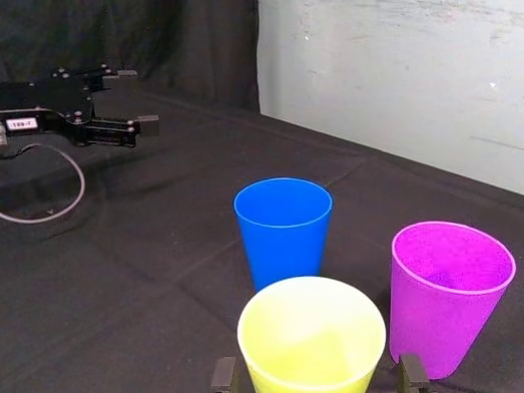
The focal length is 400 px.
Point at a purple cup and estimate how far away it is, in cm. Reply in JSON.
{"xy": [452, 271], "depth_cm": 24.9}
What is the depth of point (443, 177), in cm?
46.1
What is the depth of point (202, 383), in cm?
24.1
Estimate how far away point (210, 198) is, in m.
0.424
